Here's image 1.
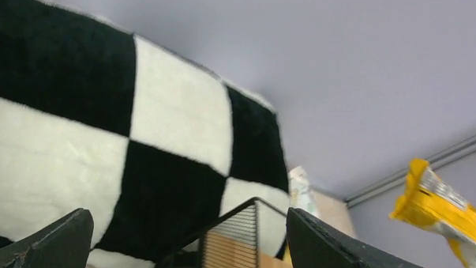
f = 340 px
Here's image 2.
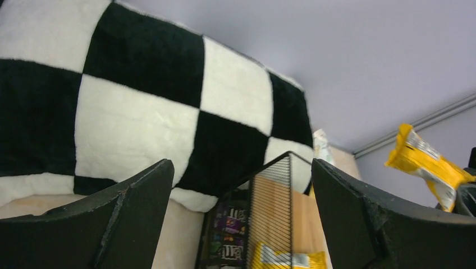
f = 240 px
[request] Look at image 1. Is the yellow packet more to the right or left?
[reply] right
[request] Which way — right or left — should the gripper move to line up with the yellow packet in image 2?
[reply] right
